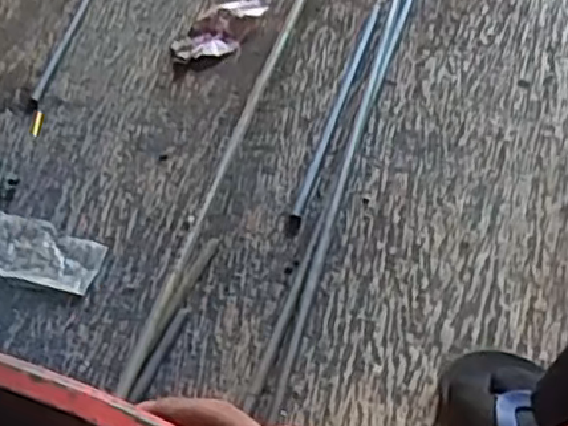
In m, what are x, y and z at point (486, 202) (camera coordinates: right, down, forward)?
(0.211, -0.011, 0.903)

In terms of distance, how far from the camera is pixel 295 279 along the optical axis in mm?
851

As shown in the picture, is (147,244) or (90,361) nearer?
(90,361)

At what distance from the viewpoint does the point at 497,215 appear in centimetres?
89.3

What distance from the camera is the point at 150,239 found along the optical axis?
2.923 feet

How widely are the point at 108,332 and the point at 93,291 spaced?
52 millimetres

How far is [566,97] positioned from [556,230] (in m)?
0.182

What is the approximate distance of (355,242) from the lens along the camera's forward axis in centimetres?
87.3

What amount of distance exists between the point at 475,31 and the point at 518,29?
0.050 metres

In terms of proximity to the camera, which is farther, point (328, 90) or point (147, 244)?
point (328, 90)

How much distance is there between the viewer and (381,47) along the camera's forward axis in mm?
1035

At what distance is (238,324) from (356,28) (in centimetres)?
43.2

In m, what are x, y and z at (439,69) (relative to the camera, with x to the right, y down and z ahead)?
(0.182, -0.167, 1.011)

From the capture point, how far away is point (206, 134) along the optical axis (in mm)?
974

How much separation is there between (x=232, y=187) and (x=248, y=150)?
0.054m

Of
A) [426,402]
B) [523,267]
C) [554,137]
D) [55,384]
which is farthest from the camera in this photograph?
[554,137]

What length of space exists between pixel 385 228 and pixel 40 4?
572 mm

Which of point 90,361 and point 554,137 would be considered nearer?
point 90,361

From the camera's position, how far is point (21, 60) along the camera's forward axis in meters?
1.076

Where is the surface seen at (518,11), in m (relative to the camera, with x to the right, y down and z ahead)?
(0.288, -0.248, 1.070)

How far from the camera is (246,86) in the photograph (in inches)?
40.02

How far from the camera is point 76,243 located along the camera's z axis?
892mm

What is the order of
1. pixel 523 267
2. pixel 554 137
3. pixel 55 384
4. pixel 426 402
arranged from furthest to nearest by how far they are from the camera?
pixel 554 137 > pixel 523 267 > pixel 426 402 > pixel 55 384
